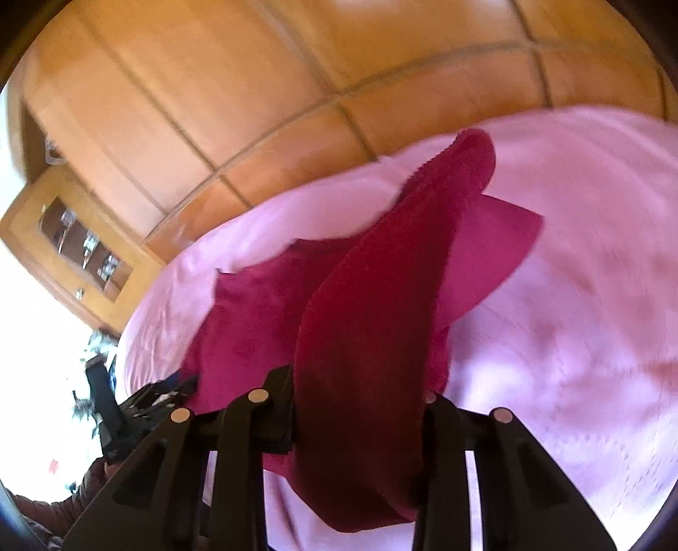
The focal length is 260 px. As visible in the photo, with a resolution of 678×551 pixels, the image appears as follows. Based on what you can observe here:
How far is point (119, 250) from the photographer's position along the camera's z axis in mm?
1702

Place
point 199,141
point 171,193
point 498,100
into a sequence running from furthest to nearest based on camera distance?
point 171,193
point 199,141
point 498,100

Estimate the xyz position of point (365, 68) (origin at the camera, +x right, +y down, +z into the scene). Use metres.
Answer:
(0.050, -0.388, 0.337)

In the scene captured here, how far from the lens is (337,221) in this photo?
1.227ft

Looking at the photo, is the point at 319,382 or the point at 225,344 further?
the point at 225,344

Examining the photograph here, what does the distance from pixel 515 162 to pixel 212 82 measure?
600mm

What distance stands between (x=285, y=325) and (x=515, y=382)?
21.9 cm

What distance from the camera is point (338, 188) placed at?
428 millimetres

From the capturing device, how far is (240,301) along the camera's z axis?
339 millimetres

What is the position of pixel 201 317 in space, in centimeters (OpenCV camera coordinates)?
(-25.9, 5.6, 44.4)

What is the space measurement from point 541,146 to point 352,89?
13.32 inches

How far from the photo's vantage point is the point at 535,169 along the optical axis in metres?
0.22

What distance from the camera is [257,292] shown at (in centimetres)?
32.7

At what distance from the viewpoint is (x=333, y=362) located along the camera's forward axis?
0.08m

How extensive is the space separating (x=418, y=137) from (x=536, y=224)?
1.065 feet

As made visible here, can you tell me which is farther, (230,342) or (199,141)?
(199,141)

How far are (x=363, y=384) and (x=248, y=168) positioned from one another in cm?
66.0

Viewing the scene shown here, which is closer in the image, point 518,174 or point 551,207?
point 551,207

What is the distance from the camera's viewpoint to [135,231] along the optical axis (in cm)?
99.0

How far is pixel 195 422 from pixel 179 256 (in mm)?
920

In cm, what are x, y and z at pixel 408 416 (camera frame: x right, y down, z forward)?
(2.1, 3.9, 7.0)

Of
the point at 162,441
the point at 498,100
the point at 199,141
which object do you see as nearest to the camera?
the point at 162,441

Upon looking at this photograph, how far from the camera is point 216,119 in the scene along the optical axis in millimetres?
478
